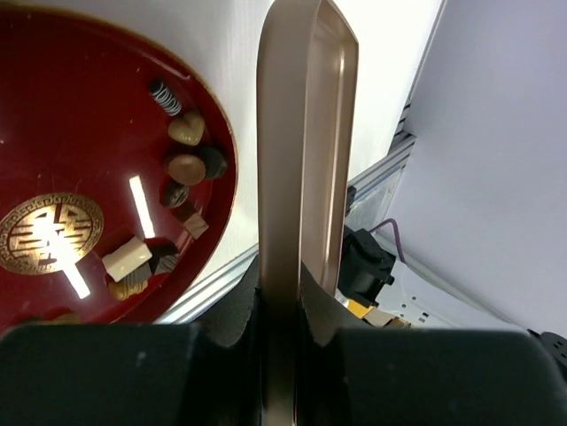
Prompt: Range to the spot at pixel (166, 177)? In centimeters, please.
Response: 29.0 centimeters

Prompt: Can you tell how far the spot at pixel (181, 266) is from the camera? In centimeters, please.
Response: 36.9 centimeters

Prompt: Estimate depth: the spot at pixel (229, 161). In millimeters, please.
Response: 309 millimeters

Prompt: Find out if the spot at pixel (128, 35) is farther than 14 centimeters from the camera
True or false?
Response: true

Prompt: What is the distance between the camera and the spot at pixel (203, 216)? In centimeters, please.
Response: 35.3 centimeters

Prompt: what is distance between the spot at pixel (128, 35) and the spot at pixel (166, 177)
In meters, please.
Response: 0.123 meters

